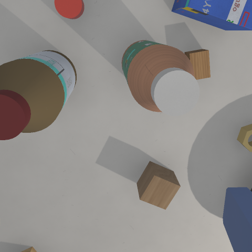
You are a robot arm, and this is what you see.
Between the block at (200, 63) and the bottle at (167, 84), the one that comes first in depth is the bottle.
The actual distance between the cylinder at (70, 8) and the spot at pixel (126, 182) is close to 9.2 in.
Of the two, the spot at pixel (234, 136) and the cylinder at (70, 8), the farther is the spot at pixel (234, 136).
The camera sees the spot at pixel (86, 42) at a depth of 12.3 in.
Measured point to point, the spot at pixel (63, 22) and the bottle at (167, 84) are 7.5 in apart.
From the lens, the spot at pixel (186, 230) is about 16.4 in away.
